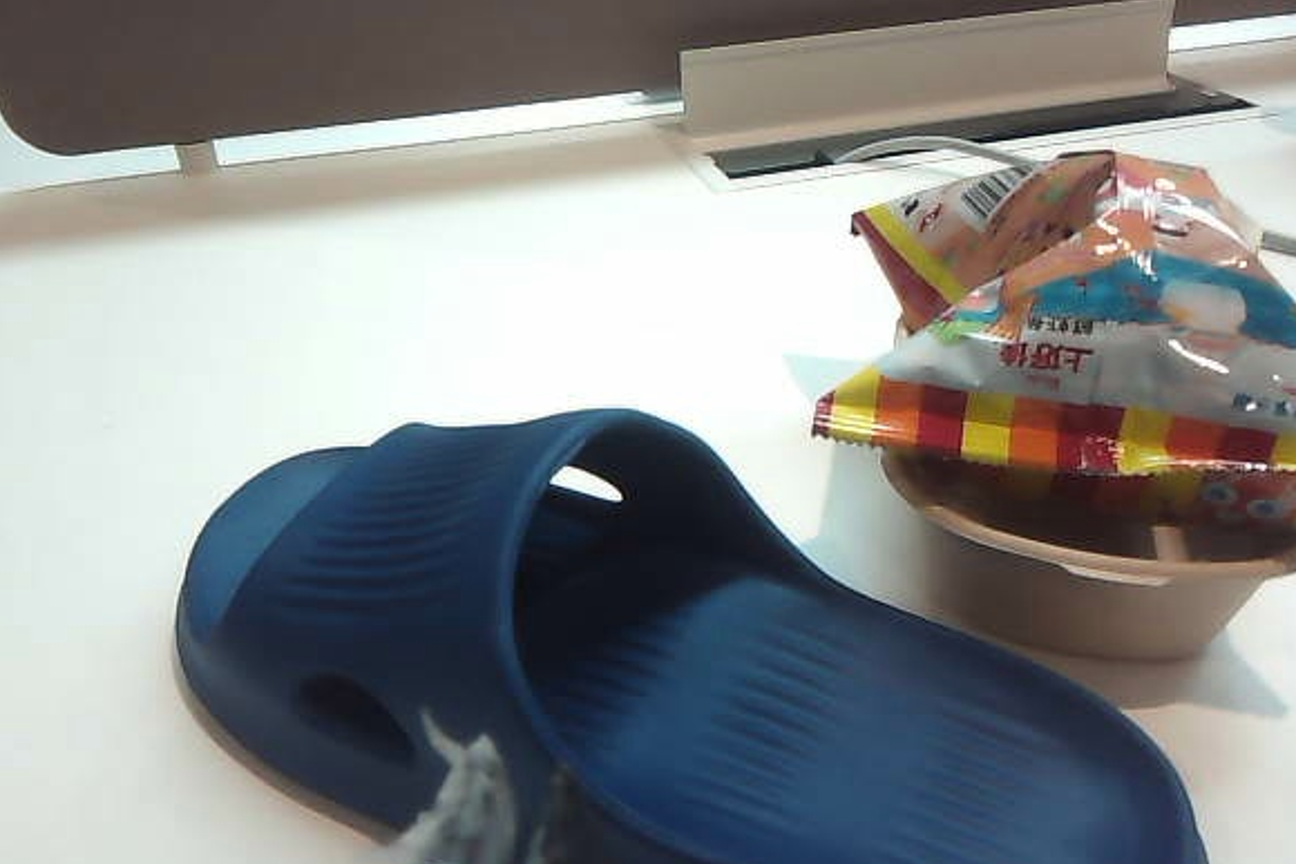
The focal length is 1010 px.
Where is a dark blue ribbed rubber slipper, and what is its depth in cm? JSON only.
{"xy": [671, 686], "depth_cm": 25.3}
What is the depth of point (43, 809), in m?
0.259
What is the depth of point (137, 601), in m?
0.324
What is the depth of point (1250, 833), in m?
0.238
